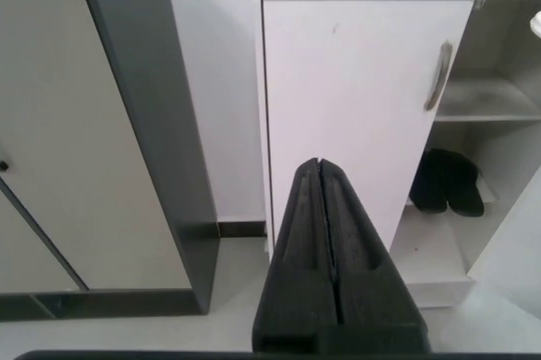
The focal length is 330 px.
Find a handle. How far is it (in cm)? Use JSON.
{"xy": [446, 49], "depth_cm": 36.6}
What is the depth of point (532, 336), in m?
0.723
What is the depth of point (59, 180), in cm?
47.0
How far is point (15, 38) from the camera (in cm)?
34.6
